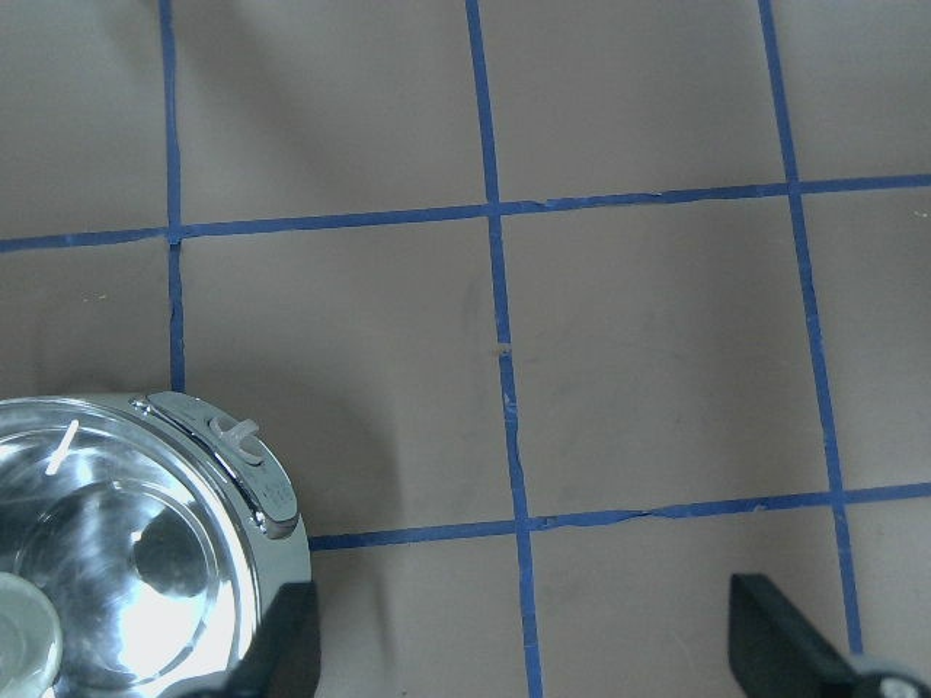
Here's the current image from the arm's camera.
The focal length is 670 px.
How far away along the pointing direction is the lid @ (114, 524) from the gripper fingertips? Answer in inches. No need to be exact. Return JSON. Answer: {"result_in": 11}
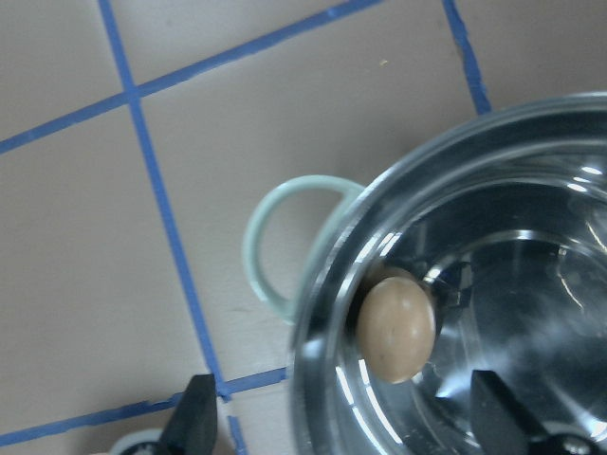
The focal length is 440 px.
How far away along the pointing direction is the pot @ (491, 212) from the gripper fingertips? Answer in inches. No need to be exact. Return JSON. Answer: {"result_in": 4}
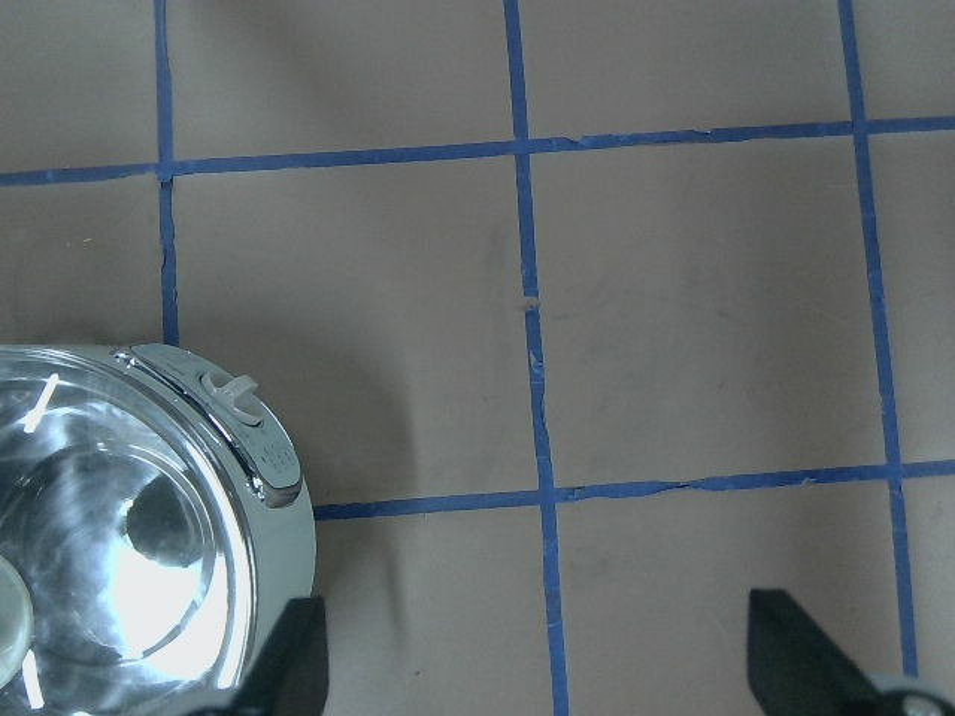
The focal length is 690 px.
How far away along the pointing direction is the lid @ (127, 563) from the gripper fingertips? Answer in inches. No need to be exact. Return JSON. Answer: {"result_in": 10}
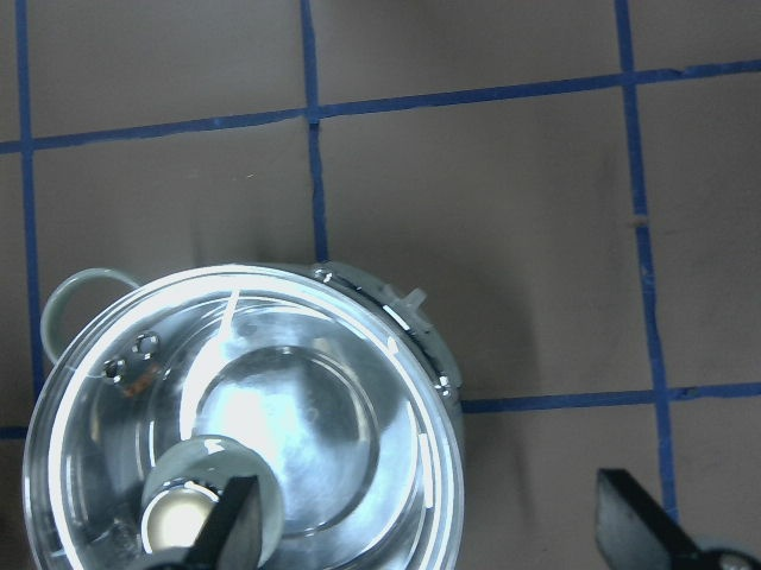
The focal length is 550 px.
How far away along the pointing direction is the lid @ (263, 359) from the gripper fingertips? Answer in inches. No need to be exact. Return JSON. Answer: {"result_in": 9}
